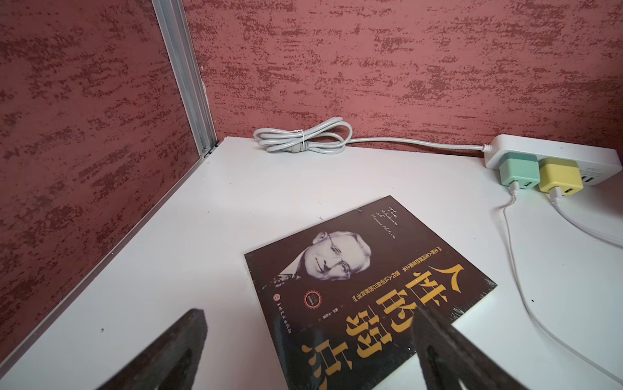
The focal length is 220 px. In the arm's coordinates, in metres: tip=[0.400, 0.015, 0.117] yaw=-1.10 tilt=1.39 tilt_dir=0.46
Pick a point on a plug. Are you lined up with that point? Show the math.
Plug: at (559, 171)
Where the gripper would land if it went straight down: (305, 386)
Offset right in the picture: about 0.374 m
Offset up in the picture: about 0.227 m
Picture right, in the arm's axes = (cos(yaw), sin(yaw)) = (cos(-1.10), sin(-1.10)) = (0.454, -0.891)
Picture up, in the arm's axes = (-sin(yaw), cos(yaw)) = (0.891, 0.454)
Move = offset right * picture right + offset up * picture up = 0.374 * (0.454, -0.891) + 0.227 * (0.891, 0.454) = (0.372, -0.230) m
New position = tip + move = (0.400, 0.015) + (0.372, -0.230) = (0.772, -0.215) m
Distance to move = sqrt(0.372^2 + (-0.230)^2) = 0.437 m
Lined up (within 0.02 m)? 0.437 >= 0.02, so no
